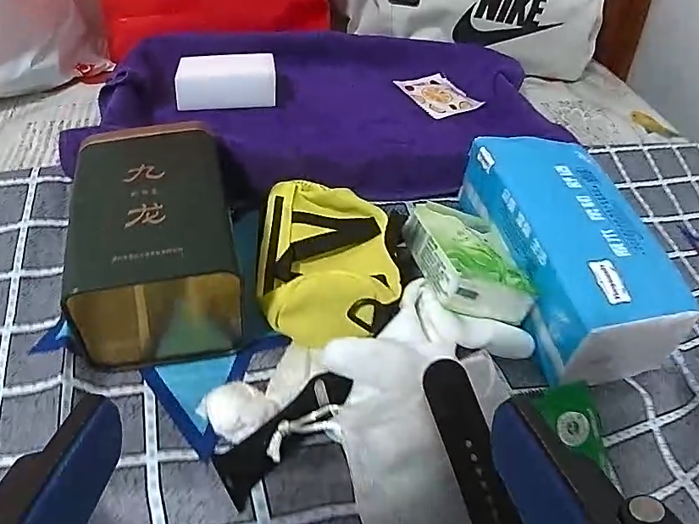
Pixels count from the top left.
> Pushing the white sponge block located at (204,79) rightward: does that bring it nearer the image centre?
yes
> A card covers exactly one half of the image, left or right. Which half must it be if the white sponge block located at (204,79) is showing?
right
